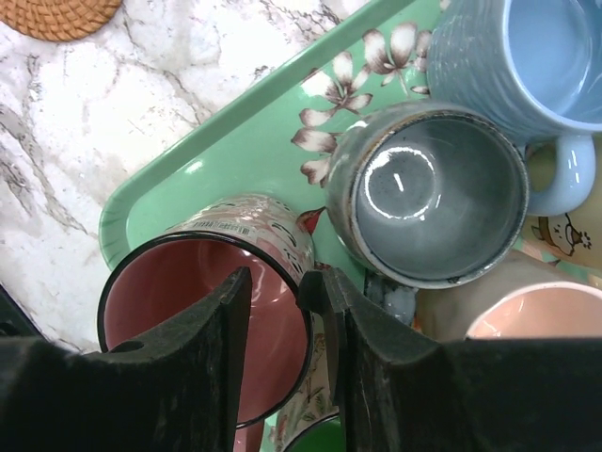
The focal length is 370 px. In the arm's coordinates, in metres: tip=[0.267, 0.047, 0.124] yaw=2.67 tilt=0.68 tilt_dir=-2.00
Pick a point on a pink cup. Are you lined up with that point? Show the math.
Pink cup: pixel (251, 231)
Going straight down, the gripper lands at: (285, 273)
Offset right in the picture ≈ -0.014 m
Offset up in the picture ≈ 0.016 m
Picture right, in the arm's axes = (cos(yaw), sin(yaw)) = (cos(2.67), sin(2.67)) = (-0.891, 0.454)
Picture up, in the arm's axes = (-sin(yaw), cos(yaw)) = (-0.454, -0.891)
Move = offset right * picture right + offset up * picture up = -0.014 * (-0.891, 0.454) + 0.016 * (-0.454, -0.891) = (0.005, -0.021) m
Goal = tip + move = (0.267, 0.047) + (0.005, -0.021) = (0.272, 0.026) m
Length of the move = sqrt(0.005^2 + (-0.021)^2) = 0.022 m
Lined up (within 0.02 m)? 0.022 >= 0.02, so no
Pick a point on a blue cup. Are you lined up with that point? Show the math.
Blue cup: pixel (490, 46)
Going straight down, the gripper lands at: (285, 273)
Offset right in the picture ≈ 0.087 m
Offset up in the picture ≈ 0.093 m
Picture right, in the arm's axes = (cos(yaw), sin(yaw)) = (cos(2.67), sin(2.67)) = (-0.891, 0.454)
Picture up, in the arm's axes = (-sin(yaw), cos(yaw)) = (-0.454, -0.891)
Move = offset right * picture right + offset up * picture up = 0.087 * (-0.891, 0.454) + 0.093 * (-0.454, -0.891) = (-0.120, -0.043) m
Goal = tip + move = (0.267, 0.047) + (-0.120, -0.043) = (0.147, 0.004) m
Length of the move = sqrt((-0.120)^2 + (-0.043)^2) = 0.127 m
Lined up (within 0.02 m)? 0.127 >= 0.02, so no
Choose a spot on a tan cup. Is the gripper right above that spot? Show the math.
Tan cup: pixel (525, 314)
Going straight down, the gripper lands at: (285, 273)
Offset right in the picture ≈ 0.156 m
Offset up in the picture ≈ -0.060 m
Picture right, in the arm's axes = (cos(yaw), sin(yaw)) = (cos(2.67), sin(2.67)) = (-0.891, 0.454)
Picture up, in the arm's axes = (-sin(yaw), cos(yaw)) = (-0.454, -0.891)
Move = offset right * picture right + offset up * picture up = 0.156 * (-0.891, 0.454) + (-0.060) * (-0.454, -0.891) = (-0.112, 0.124) m
Goal = tip + move = (0.267, 0.047) + (-0.112, 0.124) = (0.155, 0.171) m
Length of the move = sqrt((-0.112)^2 + 0.124^2) = 0.167 m
Lined up (within 0.02 m)? 0.167 >= 0.02, so no
